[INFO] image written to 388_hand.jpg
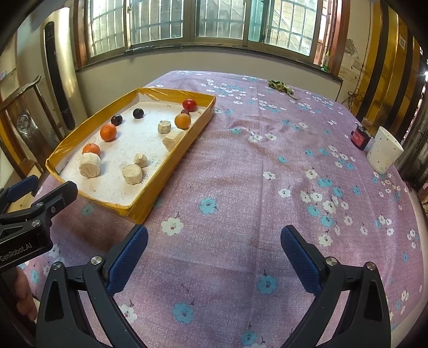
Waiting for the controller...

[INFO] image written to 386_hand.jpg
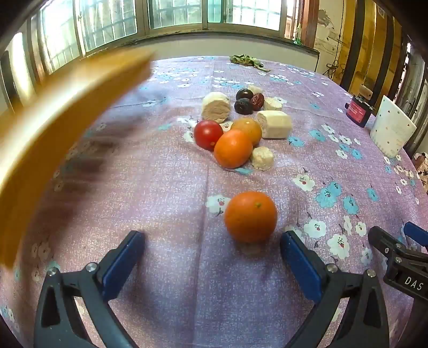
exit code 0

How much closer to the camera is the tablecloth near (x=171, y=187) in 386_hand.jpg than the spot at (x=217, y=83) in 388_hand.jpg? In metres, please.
0.377m
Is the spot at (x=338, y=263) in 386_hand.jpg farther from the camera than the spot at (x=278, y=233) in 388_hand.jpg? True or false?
false
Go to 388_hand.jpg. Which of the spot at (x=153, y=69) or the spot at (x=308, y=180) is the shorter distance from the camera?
the spot at (x=308, y=180)
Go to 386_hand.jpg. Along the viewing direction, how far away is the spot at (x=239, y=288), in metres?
0.090m
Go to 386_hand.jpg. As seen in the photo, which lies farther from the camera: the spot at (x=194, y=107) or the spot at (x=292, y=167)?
the spot at (x=194, y=107)
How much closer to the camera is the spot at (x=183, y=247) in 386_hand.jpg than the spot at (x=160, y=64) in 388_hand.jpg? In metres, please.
1.030m
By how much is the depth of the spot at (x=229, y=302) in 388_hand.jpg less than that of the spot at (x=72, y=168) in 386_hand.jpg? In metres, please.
0.026m
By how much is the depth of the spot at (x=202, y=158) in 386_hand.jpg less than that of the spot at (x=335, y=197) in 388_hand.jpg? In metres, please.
0.060m
